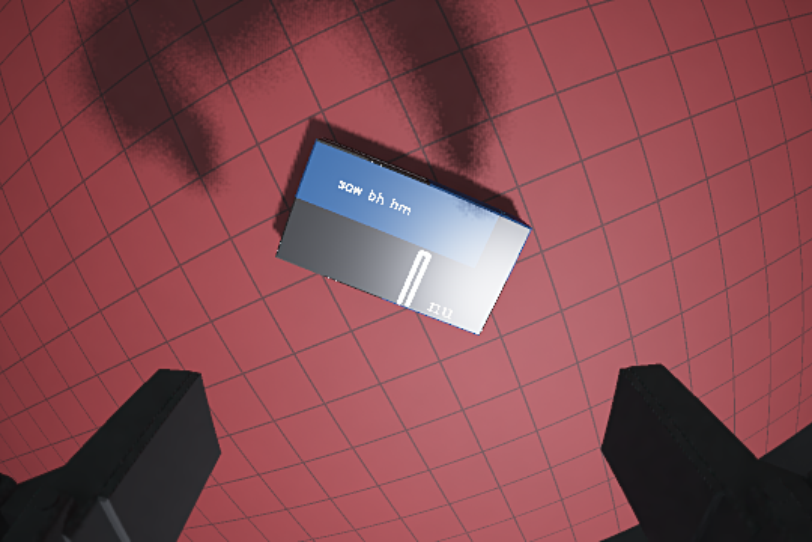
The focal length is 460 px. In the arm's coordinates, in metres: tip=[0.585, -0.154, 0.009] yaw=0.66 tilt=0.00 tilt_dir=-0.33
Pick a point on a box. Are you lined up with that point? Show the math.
Box: at (400, 237)
Going straight down, the gripper lands at: (409, 282)
Error right in the image ≈ -0.004 m
Error up in the image ≈ 0.018 m
Image right, in the arm's axes = (cos(yaw), sin(yaw)) = (cos(0.66), sin(0.66)) = (0.790, 0.613)
Image up, in the arm's axes = (-sin(yaw), cos(yaw)) = (-0.613, 0.790)
Move = error right * image right + error up * image up = -0.004 * (0.790, 0.613) + 0.018 * (-0.613, 0.790) = (-0.014, 0.012) m
New position = tip + move = (0.585, -0.154) + (-0.014, 0.012) = (0.571, -0.142) m
Length of the move = sqrt((-0.014)^2 + 0.012^2) = 0.018 m
Lined up (within 0.02 m)? 0.018 < 0.02, so yes
